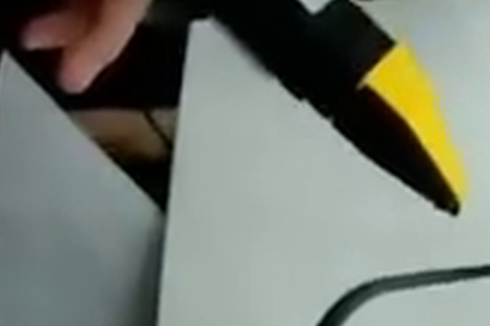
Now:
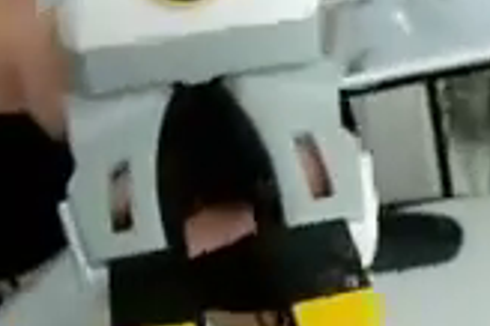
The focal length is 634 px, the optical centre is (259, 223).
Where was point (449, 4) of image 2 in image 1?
out of view
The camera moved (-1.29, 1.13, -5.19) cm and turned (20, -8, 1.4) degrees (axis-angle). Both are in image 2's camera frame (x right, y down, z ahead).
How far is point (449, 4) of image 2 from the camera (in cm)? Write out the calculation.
In image 1: out of view, so can't triangulate
Depth by eye: about 73.4 cm
